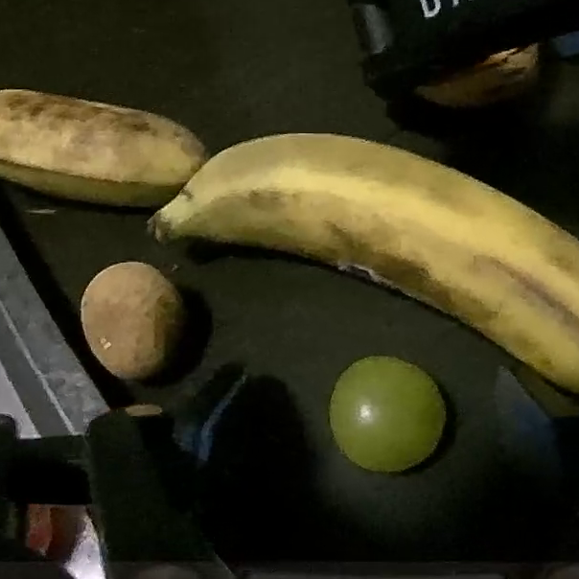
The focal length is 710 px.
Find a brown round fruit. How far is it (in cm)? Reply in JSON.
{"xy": [133, 319], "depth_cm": 16.4}
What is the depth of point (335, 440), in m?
0.166
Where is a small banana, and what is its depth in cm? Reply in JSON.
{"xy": [76, 147], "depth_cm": 19.3}
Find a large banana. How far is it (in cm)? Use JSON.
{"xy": [426, 257], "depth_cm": 16.4}
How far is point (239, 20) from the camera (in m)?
0.274
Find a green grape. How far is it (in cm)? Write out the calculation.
Position in the image: (387, 412)
Edges: (328, 415), (451, 415)
Size in pixels = 451 − 328 = 123 px
Actual size ≈ 2.7 cm
Depth = focal length × actual size ÷ size in pixels = 710 × 2.7 ÷ 123 = 15.6 cm
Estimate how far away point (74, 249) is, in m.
0.206
